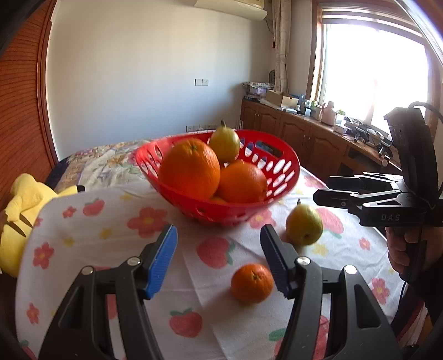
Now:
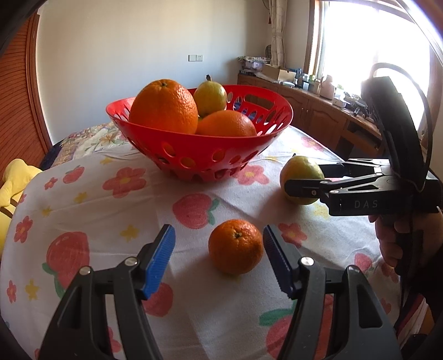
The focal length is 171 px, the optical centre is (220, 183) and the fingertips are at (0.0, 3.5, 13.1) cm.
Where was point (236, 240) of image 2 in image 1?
[254, 281]
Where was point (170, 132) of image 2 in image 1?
[202, 198]
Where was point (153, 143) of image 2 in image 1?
[185, 203]
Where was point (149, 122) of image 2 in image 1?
[181, 184]
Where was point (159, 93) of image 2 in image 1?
[191, 157]
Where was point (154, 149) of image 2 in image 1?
[185, 207]
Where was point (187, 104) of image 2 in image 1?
[214, 168]
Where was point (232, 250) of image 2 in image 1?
[252, 288]
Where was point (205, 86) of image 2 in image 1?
[220, 134]
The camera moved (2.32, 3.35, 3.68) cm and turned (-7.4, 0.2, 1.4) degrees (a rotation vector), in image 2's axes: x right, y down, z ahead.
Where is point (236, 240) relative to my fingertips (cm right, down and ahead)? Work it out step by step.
Match in image 1: (254, 281)
Lens distortion: too large to triangulate
Depth by eye ≈ 11.8 cm
Right of the camera ≈ 1.1 cm
Down from the camera ≈ 4.1 cm
Offset = (right, down, depth) - fingertips = (1.1, 4.1, 11.8) - (0.0, 3.5, 13.1) = (1.1, 0.6, -1.3) cm
Would closing now pinch that exact spot? yes
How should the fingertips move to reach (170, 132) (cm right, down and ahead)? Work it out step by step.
Match in image 1: (202, 198)
Lens distortion: too large to triangulate
Depth by eye ≈ 11.5 cm
Right of the camera ≈ -3.6 cm
Down from the camera ≈ -3.7 cm
Offset = (right, down, depth) - fingertips = (-3.6, -3.7, 11.5) - (0.0, 3.5, 13.1) = (-3.6, -7.2, -1.6) cm
Would closing now pinch that exact spot? no
